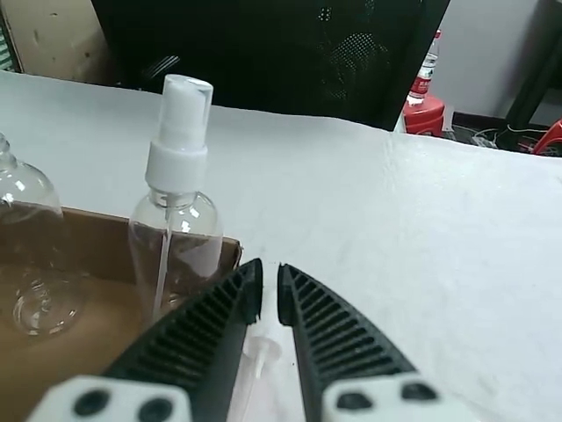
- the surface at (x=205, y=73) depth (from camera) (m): 0.520
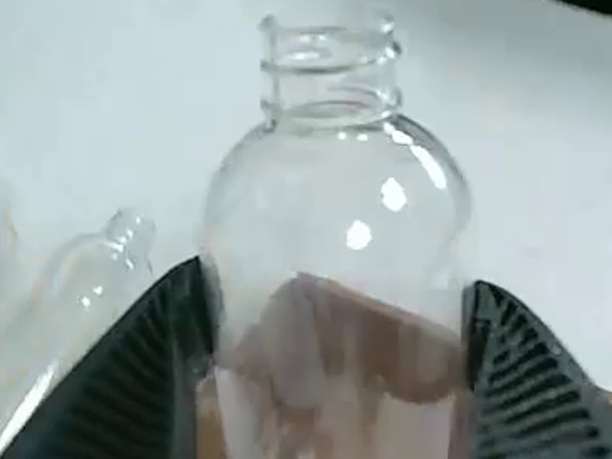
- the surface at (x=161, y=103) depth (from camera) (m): 0.410
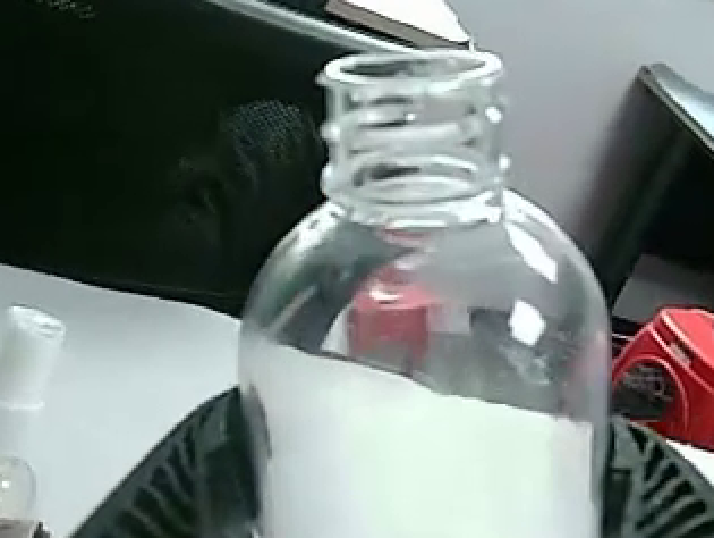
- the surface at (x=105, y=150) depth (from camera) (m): 0.687
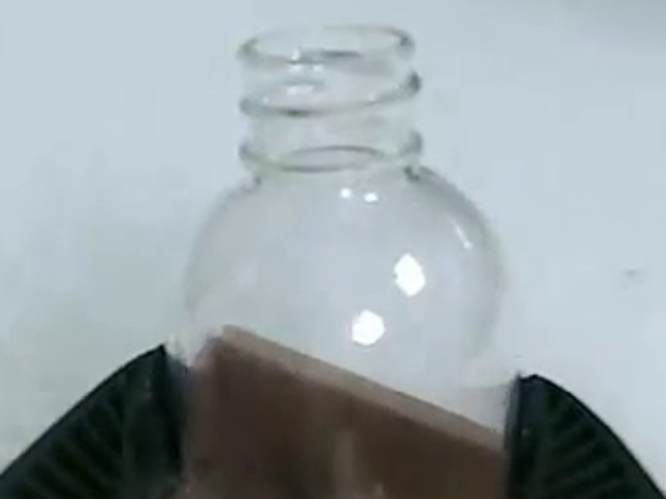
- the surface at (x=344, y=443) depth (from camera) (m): 0.148
